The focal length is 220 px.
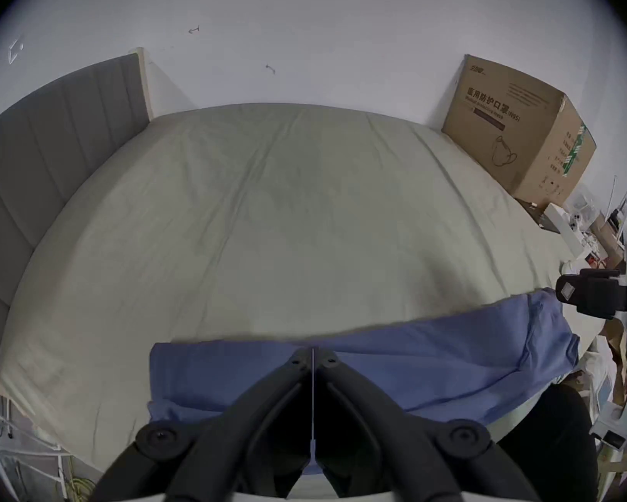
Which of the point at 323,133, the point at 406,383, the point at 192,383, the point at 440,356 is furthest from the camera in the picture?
the point at 323,133

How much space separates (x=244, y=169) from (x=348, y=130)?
409 mm

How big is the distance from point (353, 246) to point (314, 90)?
87.2 centimetres

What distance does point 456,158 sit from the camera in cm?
67.8

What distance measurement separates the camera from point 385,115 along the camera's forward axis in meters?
0.92

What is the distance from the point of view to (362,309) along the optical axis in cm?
25.2

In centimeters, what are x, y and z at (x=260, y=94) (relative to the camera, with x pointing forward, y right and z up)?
(79.9, -23.1, 69.9)

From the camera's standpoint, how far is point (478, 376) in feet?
0.64

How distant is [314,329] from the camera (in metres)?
0.23

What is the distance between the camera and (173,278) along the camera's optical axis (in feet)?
0.81

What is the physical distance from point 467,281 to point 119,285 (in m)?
0.53

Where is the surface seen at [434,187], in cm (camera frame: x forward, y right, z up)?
(47.6, 29.8, 15.7)

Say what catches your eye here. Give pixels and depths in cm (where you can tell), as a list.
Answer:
- shirt (420, 361): 20.7 cm
- grey headboard (21, 162)

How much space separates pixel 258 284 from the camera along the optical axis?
0.26 meters

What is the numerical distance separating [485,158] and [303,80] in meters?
0.86

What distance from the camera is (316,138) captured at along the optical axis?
1.859 ft

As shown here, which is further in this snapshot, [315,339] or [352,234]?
[352,234]

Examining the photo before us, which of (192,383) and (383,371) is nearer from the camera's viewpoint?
(192,383)
